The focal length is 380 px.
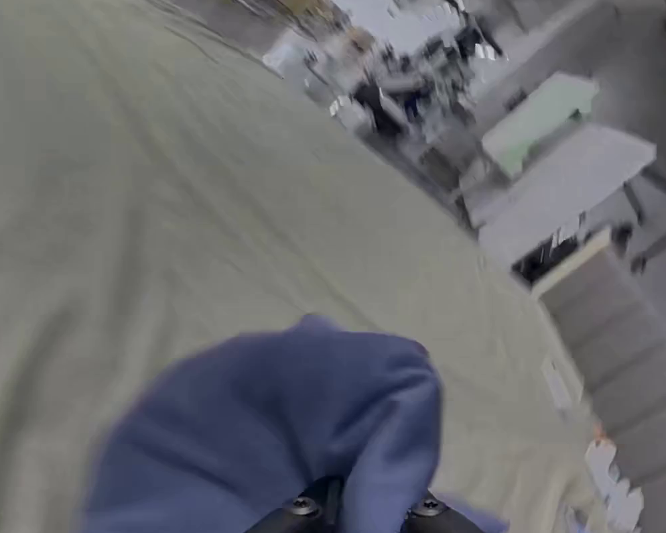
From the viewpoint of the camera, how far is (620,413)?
2.418 feet

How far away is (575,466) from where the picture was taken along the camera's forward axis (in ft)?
1.469

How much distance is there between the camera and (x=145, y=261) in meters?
0.254

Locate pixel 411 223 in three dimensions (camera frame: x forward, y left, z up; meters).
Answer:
(0.668, -0.138, 0.078)

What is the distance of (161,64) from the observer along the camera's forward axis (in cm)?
49.3

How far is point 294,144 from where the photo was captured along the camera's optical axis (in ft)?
1.895

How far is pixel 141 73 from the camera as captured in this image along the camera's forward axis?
0.439m

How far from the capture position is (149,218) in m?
0.286

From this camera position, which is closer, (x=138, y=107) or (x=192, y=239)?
(x=192, y=239)

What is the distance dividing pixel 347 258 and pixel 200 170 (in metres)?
0.188

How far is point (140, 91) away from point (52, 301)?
1.068 ft

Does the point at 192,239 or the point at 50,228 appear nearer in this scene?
the point at 50,228

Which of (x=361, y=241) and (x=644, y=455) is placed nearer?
(x=361, y=241)

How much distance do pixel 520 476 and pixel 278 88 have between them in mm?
799

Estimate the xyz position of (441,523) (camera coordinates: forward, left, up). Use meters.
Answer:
(0.069, -0.024, -0.057)

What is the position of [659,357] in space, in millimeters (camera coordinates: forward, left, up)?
(713, -831, -207)

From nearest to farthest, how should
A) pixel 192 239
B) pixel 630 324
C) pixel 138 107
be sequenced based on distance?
pixel 192 239
pixel 138 107
pixel 630 324

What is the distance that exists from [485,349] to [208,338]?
0.410 metres

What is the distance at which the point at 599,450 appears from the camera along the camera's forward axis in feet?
1.810

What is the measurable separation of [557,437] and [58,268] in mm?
638

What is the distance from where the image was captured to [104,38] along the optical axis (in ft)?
1.462

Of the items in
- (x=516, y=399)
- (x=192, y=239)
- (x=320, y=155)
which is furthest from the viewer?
(x=320, y=155)

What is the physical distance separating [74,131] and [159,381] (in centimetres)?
25.7
